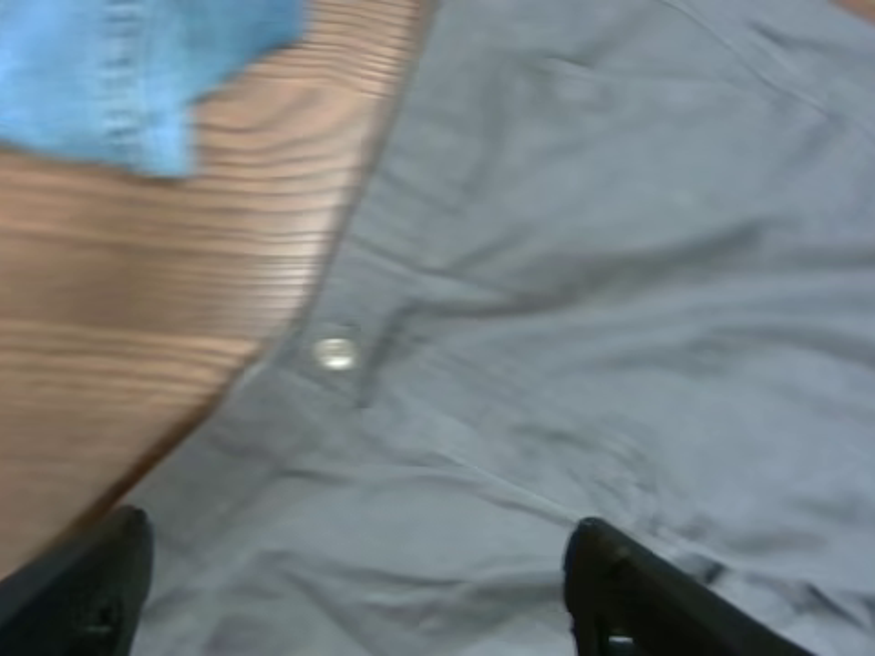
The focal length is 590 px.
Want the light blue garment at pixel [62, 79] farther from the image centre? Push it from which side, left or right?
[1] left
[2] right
[2]
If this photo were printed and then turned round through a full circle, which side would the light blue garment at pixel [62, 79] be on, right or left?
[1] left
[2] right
[1]
